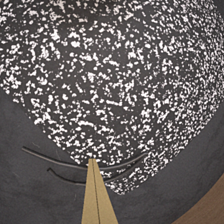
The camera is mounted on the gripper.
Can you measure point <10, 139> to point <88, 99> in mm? 110mm
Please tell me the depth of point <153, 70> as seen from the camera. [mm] 145mm
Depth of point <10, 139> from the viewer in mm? 125mm
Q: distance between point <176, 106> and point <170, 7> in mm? 138mm
